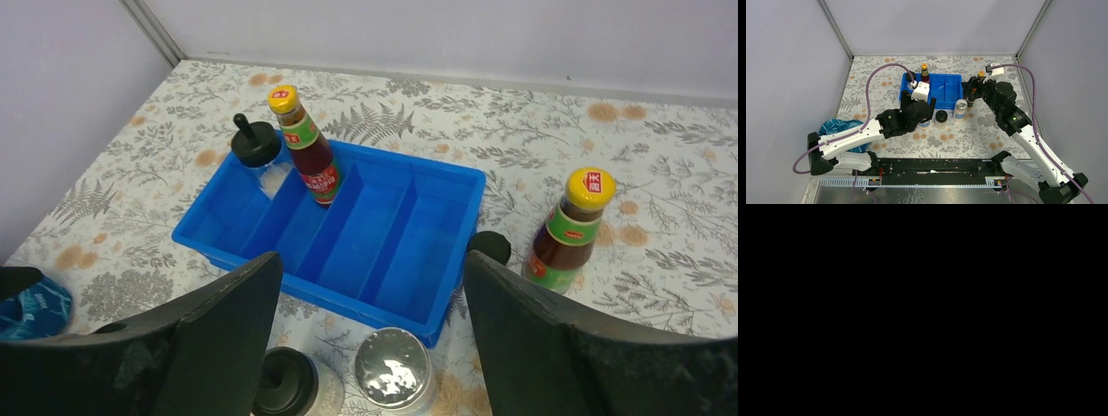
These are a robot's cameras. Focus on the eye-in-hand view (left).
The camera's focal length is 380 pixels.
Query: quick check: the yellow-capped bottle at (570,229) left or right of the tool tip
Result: Right
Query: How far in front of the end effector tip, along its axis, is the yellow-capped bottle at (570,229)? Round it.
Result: 10 cm
